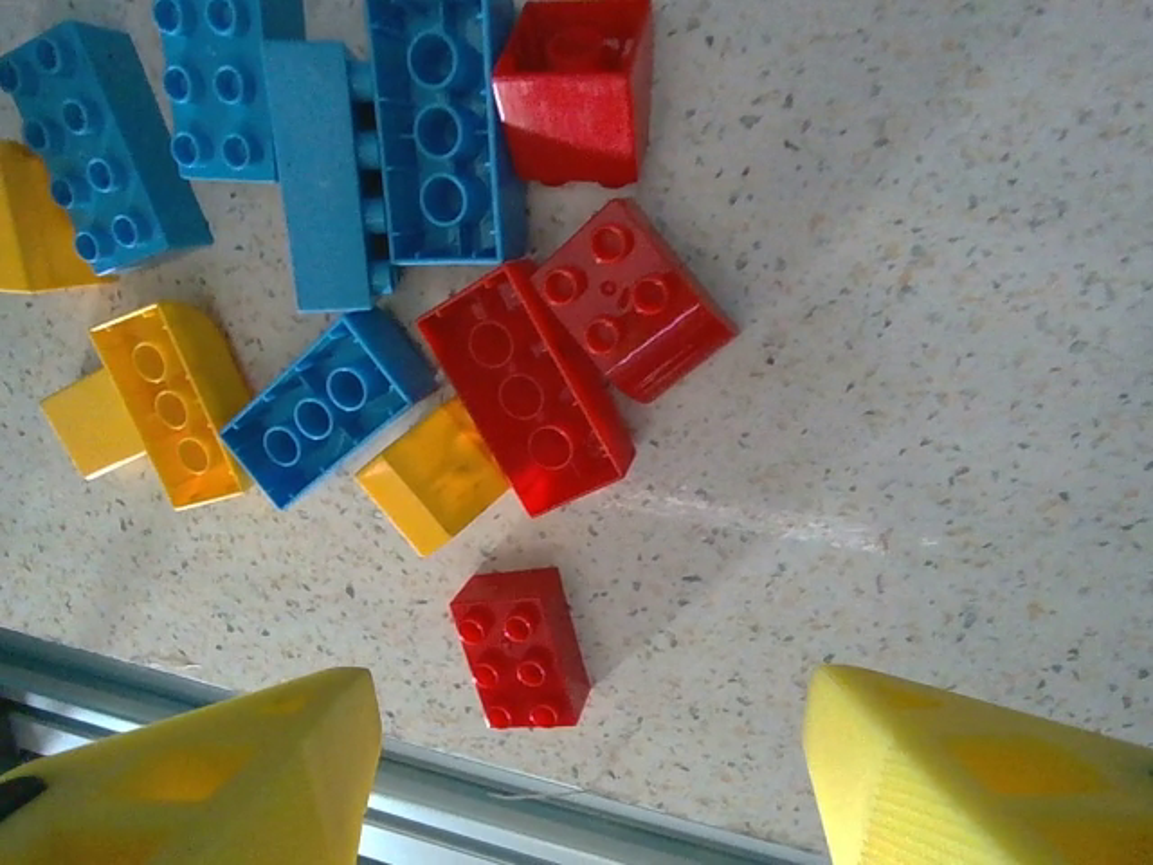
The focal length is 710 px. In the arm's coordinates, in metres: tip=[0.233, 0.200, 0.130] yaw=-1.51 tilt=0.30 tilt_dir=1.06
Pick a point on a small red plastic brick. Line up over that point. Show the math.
Small red plastic brick: at (514, 622)
Where the gripper would land: (692, 438)
Gap right in the image ≈ -0.050 m
Gap up in the image ≈ -0.056 m
Image right, in the arm's axes = (cos(yaw), sin(yaw)) = (cos(-1.51), sin(-1.51)) = (0.061, -0.998)
Image up, in the arm's axes = (-sin(yaw), cos(yaw)) = (0.998, 0.061)
Move = gap right · image right + gap up · image up = -0.050 · (0.061, -0.998) + (-0.056) · (0.998, 0.061) = (-0.059, 0.046) m
New position = tip + move = (0.233, 0.200) + (-0.059, 0.046) = (0.174, 0.246) m
Distance to move = √((-0.059)² + 0.046²) = 0.075 m
Lined up before moving (within 0.02 m)? 0.075 ≥ 0.02, so no
